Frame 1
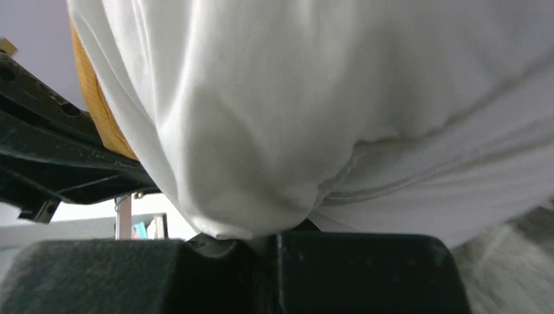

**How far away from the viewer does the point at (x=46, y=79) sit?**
It's roughly 61.8 centimetres from the lens.

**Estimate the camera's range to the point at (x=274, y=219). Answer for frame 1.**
Roughly 9.1 centimetres from the viewpoint.

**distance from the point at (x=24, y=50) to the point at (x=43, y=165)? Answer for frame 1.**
The distance is about 58.7 centimetres.

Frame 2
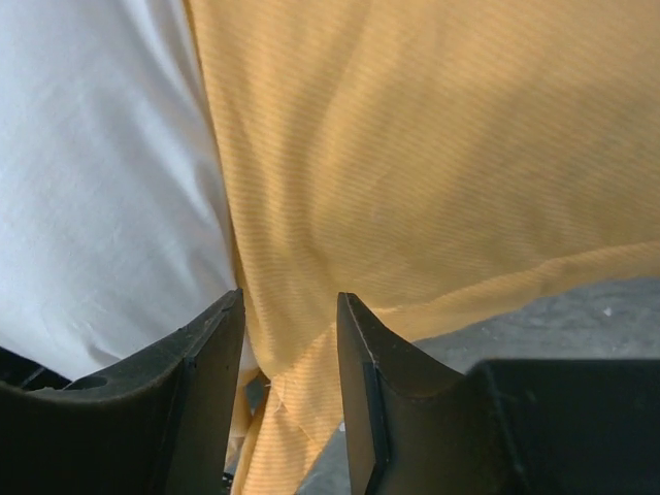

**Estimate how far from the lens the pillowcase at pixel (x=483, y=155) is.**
Close to 15.5 centimetres.

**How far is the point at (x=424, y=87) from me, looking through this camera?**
14.3 centimetres.

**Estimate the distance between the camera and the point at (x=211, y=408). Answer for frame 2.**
Looks like 9.6 centimetres.

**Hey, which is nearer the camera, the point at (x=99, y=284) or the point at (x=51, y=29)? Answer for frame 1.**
That's the point at (x=99, y=284).

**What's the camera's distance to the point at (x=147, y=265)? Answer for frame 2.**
Somewhere near 14.6 centimetres.

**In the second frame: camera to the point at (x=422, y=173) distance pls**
About 15.8 centimetres.

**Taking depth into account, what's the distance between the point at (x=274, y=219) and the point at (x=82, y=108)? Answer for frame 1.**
They're about 75.9 centimetres apart.

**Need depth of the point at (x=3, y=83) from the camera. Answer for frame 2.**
I'd estimate 11.6 centimetres.

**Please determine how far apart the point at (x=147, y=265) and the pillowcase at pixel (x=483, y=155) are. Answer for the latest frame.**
About 11.9 centimetres.

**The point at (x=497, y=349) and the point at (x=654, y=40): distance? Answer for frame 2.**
25.3 centimetres or so.

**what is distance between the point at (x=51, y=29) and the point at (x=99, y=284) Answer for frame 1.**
Estimated: 72.2 centimetres.

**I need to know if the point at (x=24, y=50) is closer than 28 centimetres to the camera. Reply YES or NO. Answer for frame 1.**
NO

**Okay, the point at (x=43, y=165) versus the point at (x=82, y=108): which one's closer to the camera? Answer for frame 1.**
The point at (x=43, y=165) sits closer.

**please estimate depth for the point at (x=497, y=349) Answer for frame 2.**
34.8 centimetres.

